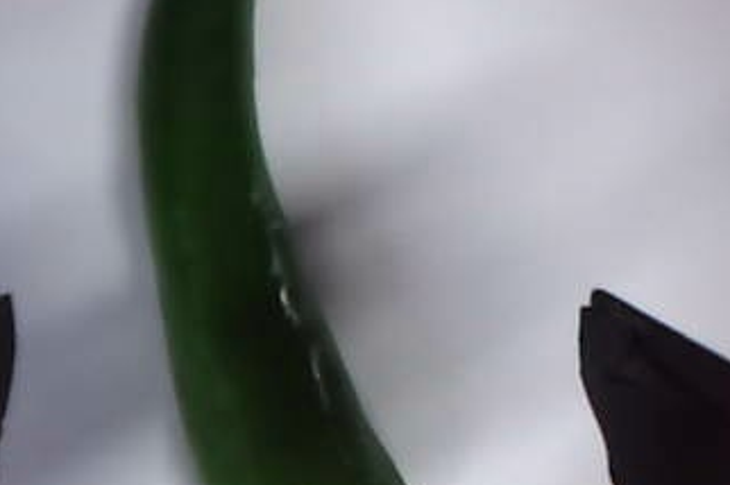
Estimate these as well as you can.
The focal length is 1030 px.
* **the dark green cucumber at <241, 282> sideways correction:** Left by 10 millimeters.
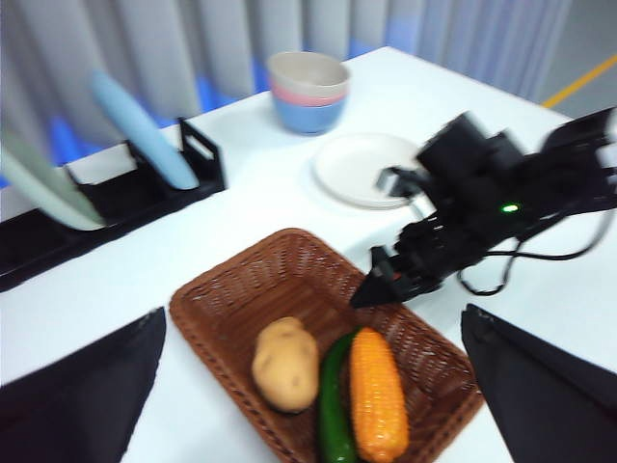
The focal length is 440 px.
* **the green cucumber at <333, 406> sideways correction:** Right by 16 millimeters.
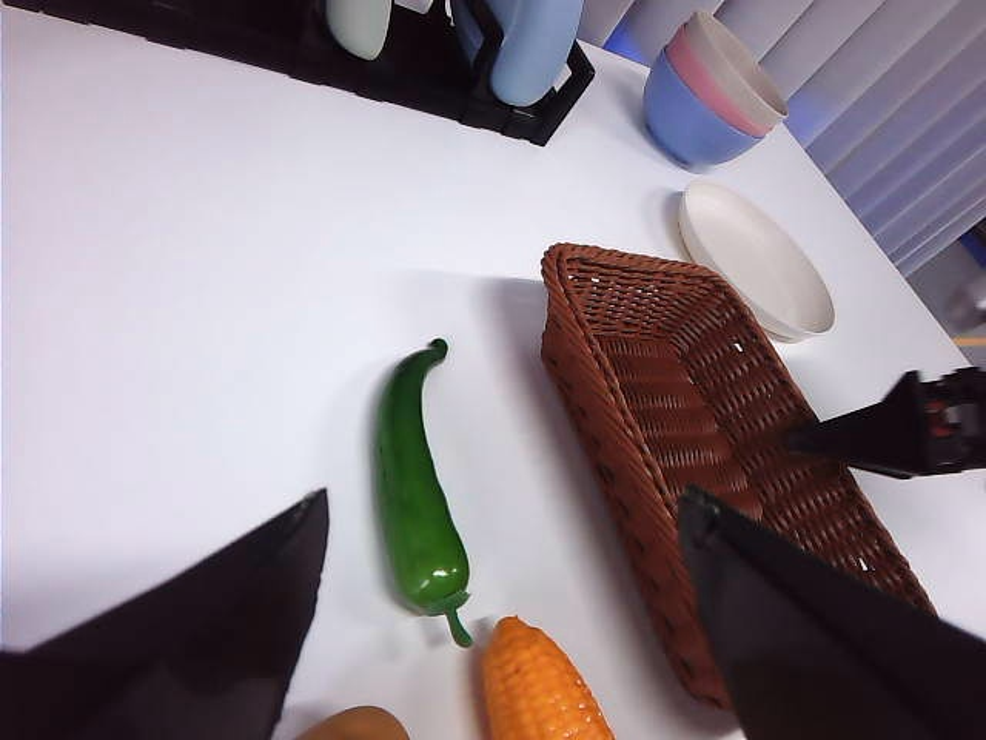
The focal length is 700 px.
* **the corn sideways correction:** Right by 14 millimeters.
